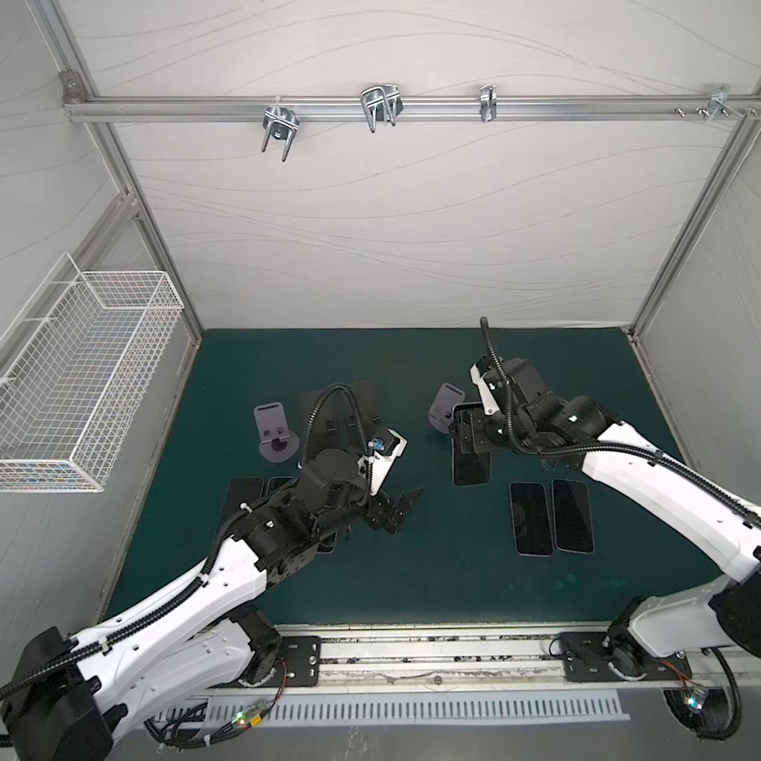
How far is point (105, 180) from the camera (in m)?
0.90
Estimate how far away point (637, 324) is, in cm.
125.6
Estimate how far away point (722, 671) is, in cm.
73.3
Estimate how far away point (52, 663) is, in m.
0.40
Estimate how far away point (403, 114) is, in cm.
80.1
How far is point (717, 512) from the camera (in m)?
0.46
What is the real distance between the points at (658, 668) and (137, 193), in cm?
128.5
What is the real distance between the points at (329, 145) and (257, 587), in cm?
76.5
